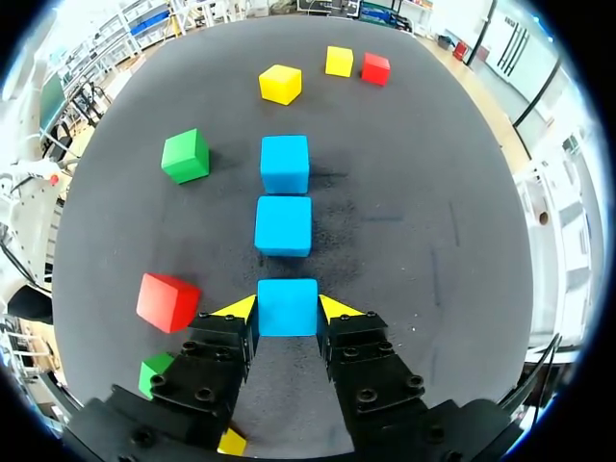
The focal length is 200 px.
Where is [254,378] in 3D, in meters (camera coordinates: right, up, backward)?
(-0.027, -0.102, -0.105)

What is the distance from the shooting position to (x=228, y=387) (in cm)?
4.6

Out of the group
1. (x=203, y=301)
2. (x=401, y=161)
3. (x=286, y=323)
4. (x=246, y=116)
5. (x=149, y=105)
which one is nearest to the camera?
(x=286, y=323)

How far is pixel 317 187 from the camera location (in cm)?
14.3

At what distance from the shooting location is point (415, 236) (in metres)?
0.129

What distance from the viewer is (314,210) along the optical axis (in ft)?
0.452

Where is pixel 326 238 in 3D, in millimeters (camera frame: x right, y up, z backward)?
(20, -9, -132)

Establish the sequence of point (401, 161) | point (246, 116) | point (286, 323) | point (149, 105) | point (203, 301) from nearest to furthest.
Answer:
1. point (286, 323)
2. point (203, 301)
3. point (401, 161)
4. point (246, 116)
5. point (149, 105)

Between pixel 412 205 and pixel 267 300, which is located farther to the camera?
pixel 412 205

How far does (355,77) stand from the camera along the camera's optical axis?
0.607 ft

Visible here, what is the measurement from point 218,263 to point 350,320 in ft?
0.309

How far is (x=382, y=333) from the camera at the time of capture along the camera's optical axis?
0.066 m

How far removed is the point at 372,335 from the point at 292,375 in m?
0.075

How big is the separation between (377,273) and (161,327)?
140 mm

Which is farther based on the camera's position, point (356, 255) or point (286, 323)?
point (356, 255)

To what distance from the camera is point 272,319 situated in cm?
8.8

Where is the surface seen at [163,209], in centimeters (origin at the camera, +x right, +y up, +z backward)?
(-11.1, 1.3, -14.4)

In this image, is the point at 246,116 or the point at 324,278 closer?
the point at 324,278

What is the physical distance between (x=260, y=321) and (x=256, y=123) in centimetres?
15.8

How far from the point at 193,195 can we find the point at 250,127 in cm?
7.8

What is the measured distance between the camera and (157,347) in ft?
0.360

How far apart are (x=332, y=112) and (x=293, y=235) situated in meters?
0.131

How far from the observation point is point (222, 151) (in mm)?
157
